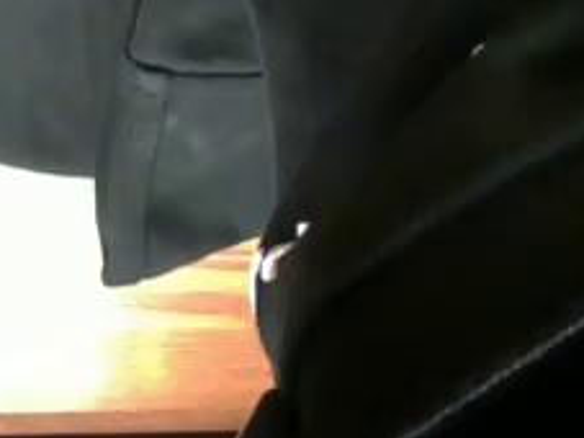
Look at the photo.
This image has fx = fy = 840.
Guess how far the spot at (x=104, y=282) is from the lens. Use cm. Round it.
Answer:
28
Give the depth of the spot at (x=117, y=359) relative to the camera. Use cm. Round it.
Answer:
34
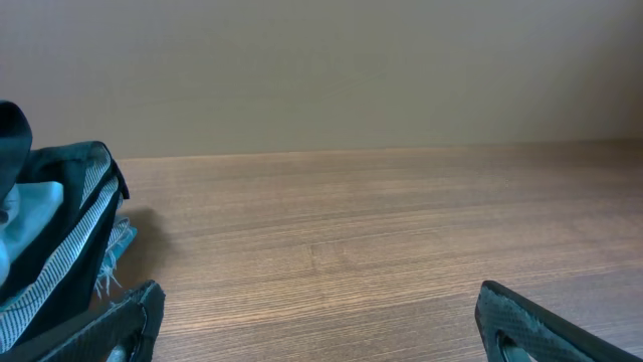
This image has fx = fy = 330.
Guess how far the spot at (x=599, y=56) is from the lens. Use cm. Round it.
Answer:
67
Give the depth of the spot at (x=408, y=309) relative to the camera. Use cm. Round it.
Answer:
32
